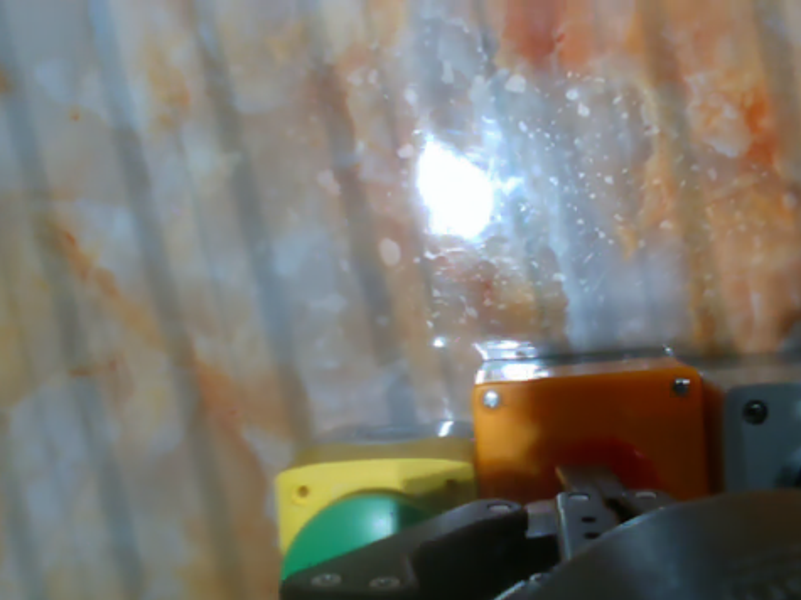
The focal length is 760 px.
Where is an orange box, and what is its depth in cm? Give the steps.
Pixel: (594, 413)
Opposite edges: (476, 439), (703, 427)
Size in pixels = sqrt((703 - 476)**2 + (439 - 427)**2) = 227 px
Actual size ~ 7.7 cm
Distance from the camera = focal length * actual size / size in pixels = 760 * 7.7 / 227 = 25.8 cm
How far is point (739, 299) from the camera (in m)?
0.319
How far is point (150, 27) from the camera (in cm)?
32.6
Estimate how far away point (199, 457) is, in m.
0.336
